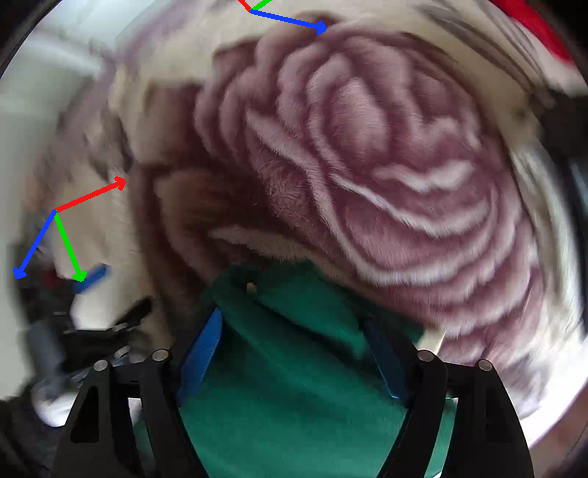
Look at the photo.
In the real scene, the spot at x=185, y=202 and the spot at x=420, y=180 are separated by 11.1 centimetres, point to point.
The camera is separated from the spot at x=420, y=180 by 7.4 centimetres.
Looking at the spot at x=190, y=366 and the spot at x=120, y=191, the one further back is the spot at x=120, y=191.
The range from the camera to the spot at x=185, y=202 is 11.0 centimetres.
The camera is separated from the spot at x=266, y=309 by 9.9 centimetres.
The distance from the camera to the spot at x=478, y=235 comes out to 6.8 centimetres.
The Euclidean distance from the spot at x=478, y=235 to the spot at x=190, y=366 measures 12.2 centimetres.
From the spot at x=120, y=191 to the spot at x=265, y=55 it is 12.7 centimetres.
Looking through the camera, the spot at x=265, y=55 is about 8.8 centimetres away.
